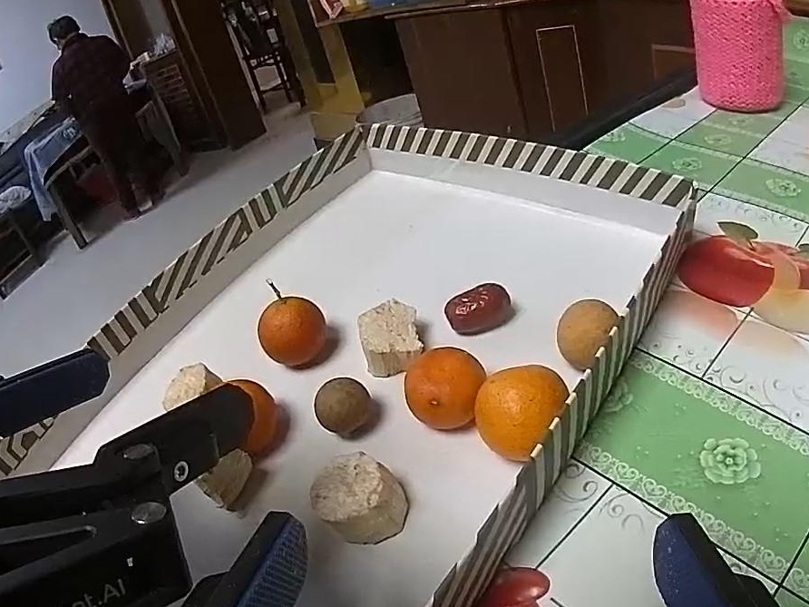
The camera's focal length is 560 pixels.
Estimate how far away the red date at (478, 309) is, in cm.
24.6
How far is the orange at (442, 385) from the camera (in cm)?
20.7
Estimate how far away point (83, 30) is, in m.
3.052
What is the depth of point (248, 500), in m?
0.202
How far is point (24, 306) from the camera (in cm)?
246.2
